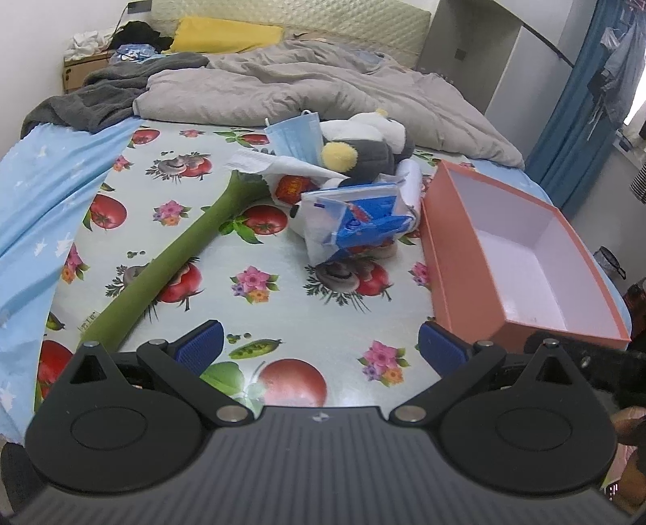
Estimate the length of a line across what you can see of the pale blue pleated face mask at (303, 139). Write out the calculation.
Actual size ≈ 8.4 cm
Edges: (271, 146), (322, 136)
Apparent size = √((322 − 271)² + (146 − 136)²) = 52 px
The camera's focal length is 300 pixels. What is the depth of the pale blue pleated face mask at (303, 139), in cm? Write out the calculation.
Distance = focal length × actual size ÷ apparent size = 300 × 8.4 ÷ 52 = 48.5 cm
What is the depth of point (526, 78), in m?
1.50
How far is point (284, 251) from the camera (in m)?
0.41
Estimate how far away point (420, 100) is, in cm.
81.8
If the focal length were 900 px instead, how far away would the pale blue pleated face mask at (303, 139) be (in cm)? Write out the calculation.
Distance = focal length × actual size ÷ apparent size = 900 × 8.4 ÷ 52 = 145.4 cm
